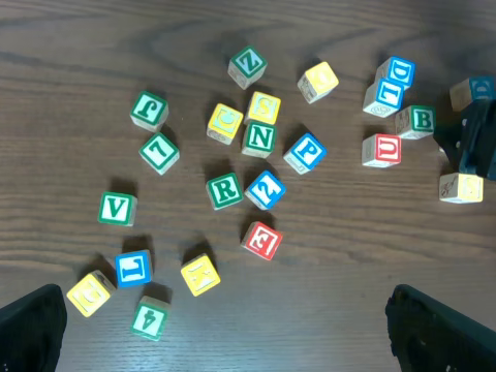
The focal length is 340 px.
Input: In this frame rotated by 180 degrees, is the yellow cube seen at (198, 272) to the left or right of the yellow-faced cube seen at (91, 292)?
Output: left
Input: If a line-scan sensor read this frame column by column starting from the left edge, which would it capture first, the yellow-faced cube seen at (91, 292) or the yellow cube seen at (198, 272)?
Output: the yellow-faced cube
